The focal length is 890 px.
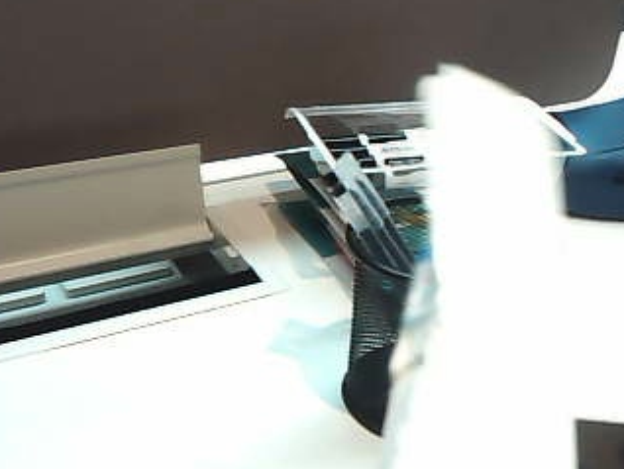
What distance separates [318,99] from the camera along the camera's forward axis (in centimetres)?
67.8

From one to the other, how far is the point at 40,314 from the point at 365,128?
237mm

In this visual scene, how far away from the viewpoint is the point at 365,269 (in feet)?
1.415

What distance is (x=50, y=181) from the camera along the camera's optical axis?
0.575 meters

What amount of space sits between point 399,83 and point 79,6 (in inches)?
9.91

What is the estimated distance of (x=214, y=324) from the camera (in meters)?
0.527

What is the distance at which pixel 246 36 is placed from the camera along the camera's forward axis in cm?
62.7

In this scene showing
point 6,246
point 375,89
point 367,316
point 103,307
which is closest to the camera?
point 367,316

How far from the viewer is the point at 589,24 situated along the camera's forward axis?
768 millimetres

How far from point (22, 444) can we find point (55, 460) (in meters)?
0.021

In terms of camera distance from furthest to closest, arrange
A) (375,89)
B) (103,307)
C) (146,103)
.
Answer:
(375,89)
(146,103)
(103,307)

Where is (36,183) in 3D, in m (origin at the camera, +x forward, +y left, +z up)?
(0.573, 0.169, 0.031)

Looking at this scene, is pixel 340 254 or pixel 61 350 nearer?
pixel 61 350

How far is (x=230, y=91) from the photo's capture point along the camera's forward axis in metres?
0.642

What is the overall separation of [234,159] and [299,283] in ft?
0.583

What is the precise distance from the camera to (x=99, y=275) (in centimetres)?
57.2

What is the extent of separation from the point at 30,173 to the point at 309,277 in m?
0.182

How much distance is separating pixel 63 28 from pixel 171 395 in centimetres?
24.5

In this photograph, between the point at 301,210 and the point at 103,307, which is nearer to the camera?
the point at 103,307

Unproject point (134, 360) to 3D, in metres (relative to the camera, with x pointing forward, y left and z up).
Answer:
(0.497, 0.096, -0.069)

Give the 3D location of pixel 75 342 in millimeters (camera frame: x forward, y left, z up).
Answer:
(509, 130, -60)

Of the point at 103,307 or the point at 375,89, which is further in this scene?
the point at 375,89

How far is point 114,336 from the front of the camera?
514 millimetres
